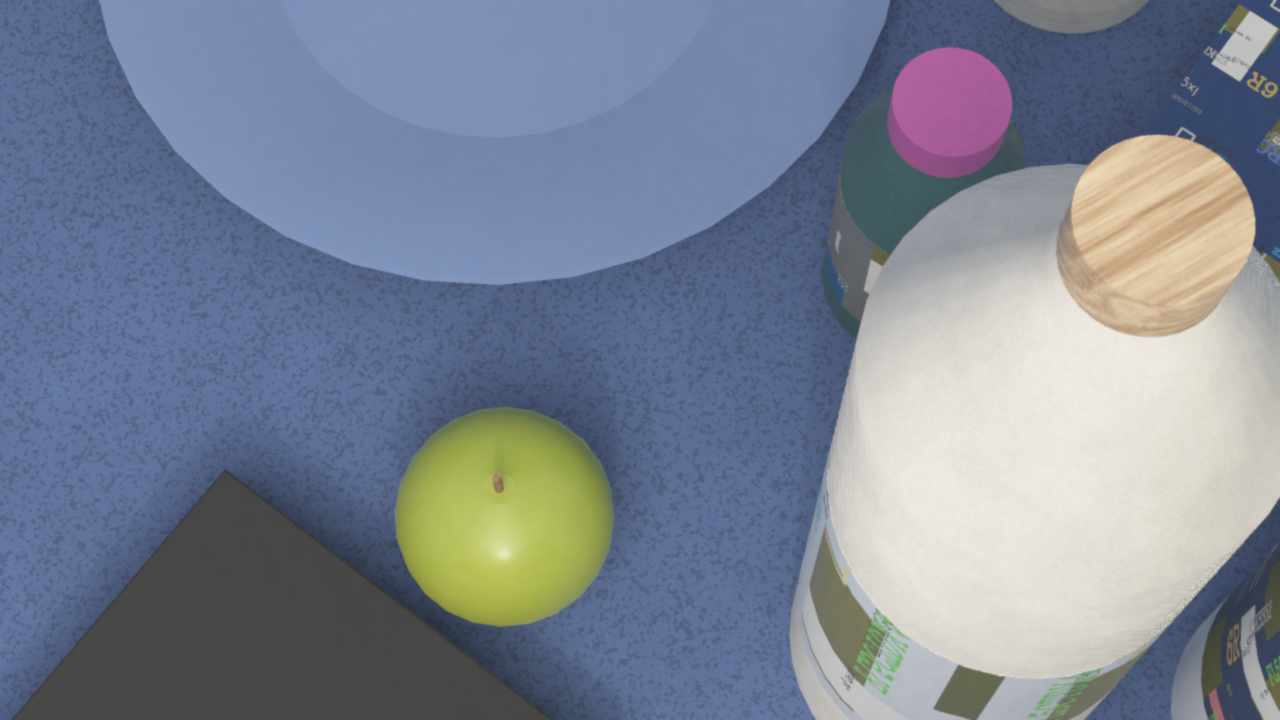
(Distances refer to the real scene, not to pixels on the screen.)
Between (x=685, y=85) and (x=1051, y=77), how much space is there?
112 mm

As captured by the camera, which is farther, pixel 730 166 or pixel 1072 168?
pixel 730 166

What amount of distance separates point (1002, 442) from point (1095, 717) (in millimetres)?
266

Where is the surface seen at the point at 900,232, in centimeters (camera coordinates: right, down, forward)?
(6.8, -3.3, 64.3)

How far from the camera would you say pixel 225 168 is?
72.6 centimetres

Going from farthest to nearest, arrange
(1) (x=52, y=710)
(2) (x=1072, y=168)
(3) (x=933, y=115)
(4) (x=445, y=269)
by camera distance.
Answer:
(4) (x=445, y=269)
(1) (x=52, y=710)
(3) (x=933, y=115)
(2) (x=1072, y=168)

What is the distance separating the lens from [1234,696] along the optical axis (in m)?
0.620

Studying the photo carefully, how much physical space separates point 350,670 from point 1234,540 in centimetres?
28.2

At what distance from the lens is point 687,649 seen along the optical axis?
27.40 inches

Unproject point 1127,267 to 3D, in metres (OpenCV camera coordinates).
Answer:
(0.079, -0.015, 0.400)

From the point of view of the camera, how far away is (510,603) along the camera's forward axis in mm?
660

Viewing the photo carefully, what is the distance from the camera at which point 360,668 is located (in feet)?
2.186

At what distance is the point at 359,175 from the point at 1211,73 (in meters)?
0.251

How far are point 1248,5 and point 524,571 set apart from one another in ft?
0.891

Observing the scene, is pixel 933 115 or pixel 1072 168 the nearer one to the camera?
pixel 1072 168

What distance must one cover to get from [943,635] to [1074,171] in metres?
0.108

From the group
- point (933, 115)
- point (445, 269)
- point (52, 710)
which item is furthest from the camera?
point (445, 269)

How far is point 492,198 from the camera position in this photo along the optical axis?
2.392ft

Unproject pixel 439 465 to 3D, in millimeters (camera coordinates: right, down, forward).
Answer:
(-54, 28, 661)

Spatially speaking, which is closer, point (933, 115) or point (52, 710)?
point (933, 115)

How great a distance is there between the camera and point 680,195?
725 millimetres

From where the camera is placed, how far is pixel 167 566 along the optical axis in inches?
26.60

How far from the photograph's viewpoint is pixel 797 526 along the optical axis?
70.8 centimetres
